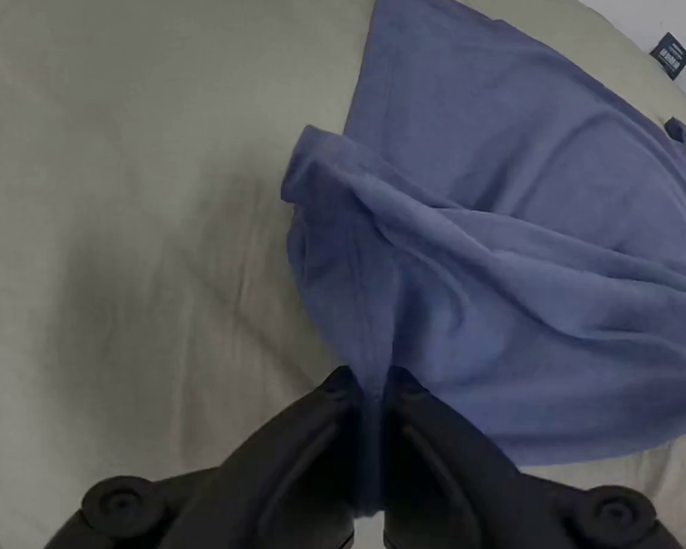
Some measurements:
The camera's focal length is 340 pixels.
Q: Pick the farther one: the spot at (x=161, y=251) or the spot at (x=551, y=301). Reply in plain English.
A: The spot at (x=551, y=301) is more distant.
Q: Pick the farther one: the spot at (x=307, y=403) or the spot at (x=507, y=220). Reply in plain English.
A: The spot at (x=507, y=220) is more distant.
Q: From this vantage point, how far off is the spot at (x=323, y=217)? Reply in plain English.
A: It's roughly 0.133 metres from the lens.
